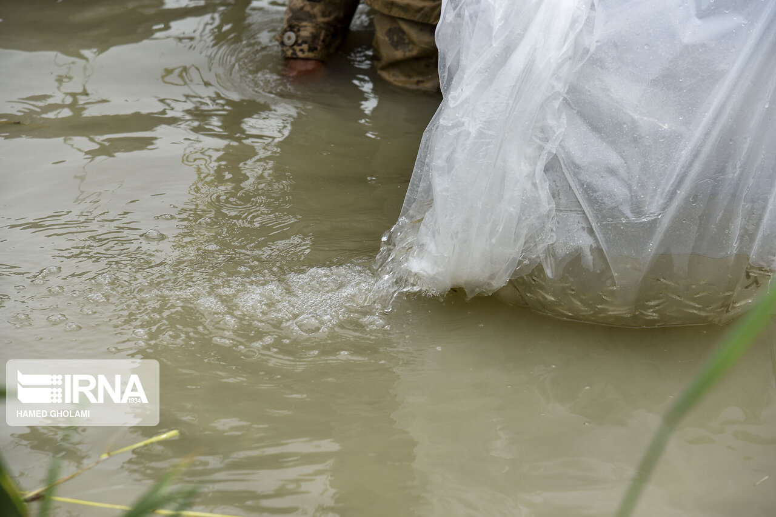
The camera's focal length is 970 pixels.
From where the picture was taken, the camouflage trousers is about 1.98 metres away.
